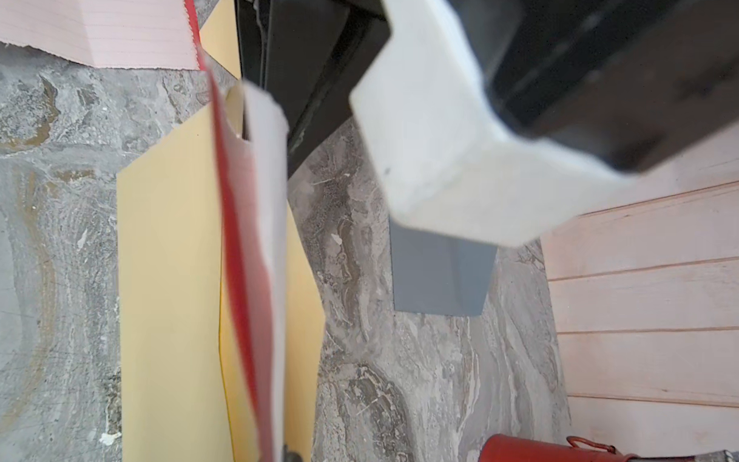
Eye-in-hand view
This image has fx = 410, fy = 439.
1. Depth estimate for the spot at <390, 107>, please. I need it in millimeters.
The depth is 69 millimeters.
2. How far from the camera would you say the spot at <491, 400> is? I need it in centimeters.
47.7 centimeters.
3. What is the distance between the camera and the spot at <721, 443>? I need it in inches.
The spot at <721, 443> sits about 20.6 inches away.
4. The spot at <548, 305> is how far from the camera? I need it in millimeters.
Somewhere near 610 millimeters.
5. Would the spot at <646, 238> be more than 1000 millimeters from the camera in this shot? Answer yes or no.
no
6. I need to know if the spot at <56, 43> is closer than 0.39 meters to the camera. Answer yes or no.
yes
